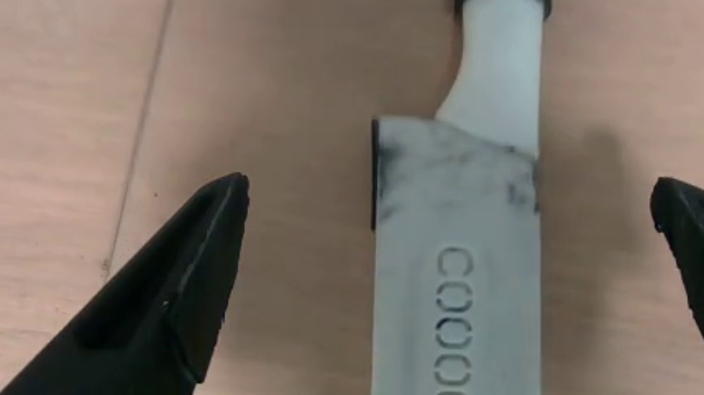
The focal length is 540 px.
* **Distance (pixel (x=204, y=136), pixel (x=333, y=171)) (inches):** 1.6
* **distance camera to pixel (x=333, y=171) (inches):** 6.8
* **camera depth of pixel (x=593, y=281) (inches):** 6.5
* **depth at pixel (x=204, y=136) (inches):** 6.9
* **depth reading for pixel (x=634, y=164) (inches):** 6.5
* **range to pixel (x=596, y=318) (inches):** 6.4
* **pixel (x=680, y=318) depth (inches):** 6.4
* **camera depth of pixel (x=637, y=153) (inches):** 6.4
